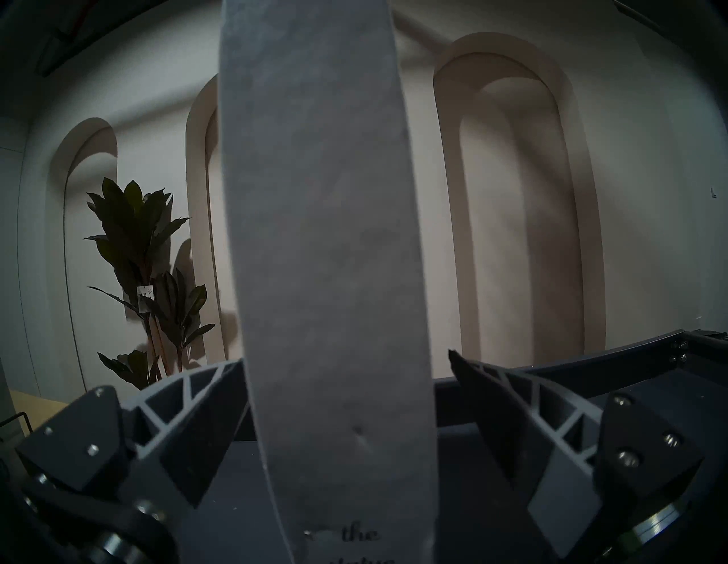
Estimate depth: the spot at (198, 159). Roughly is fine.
143 centimetres
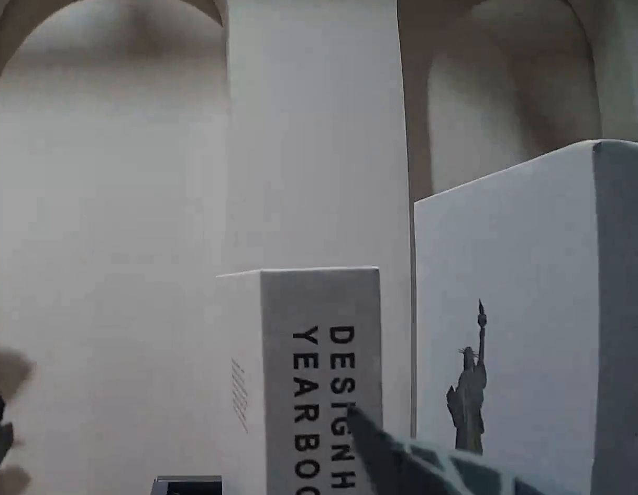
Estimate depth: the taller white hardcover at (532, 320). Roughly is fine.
25 centimetres
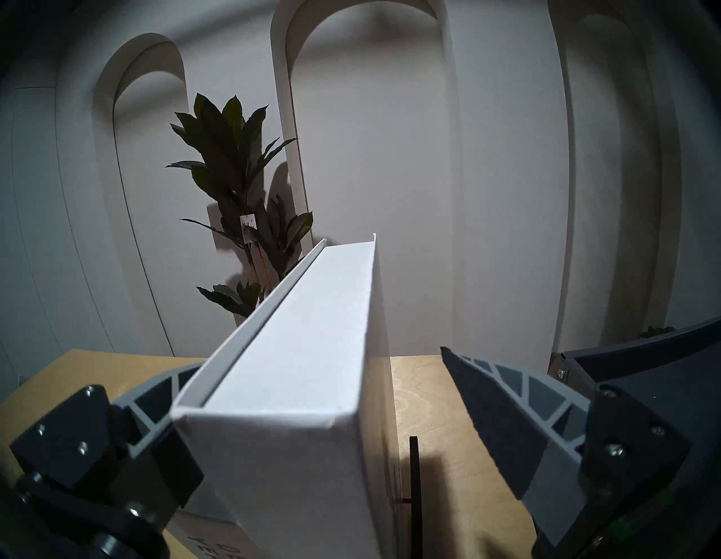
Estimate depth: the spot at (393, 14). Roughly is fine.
114 centimetres
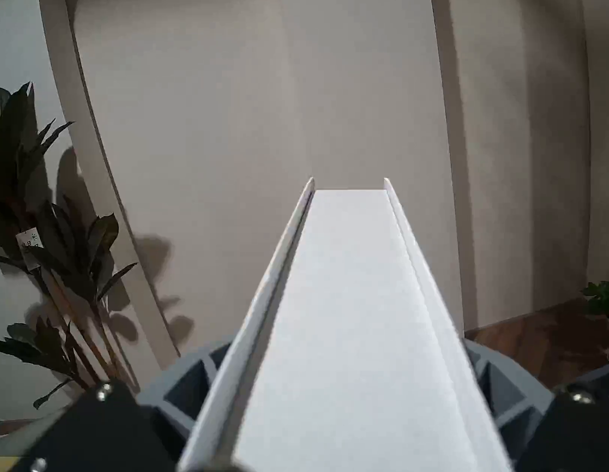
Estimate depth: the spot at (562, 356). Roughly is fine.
141 centimetres
